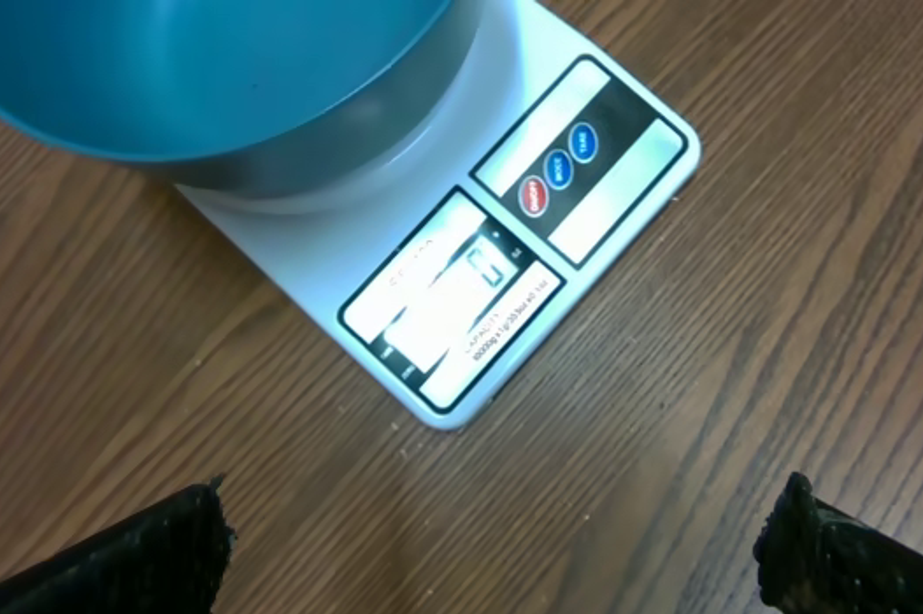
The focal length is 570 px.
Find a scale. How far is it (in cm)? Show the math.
Pixel: (439, 257)
Endpoints: (312, 319), (580, 35)
Size in pixels = √((580 - 312)² + (319 - 35)²) = 390 px
Actual size ≈ 15.0 cm
Distance = focal length · actual size / size in pixels = 570 · 15.0 / 390 = 21.9 cm
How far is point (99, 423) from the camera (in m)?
0.23
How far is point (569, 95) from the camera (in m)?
0.22
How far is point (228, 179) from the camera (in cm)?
15.9
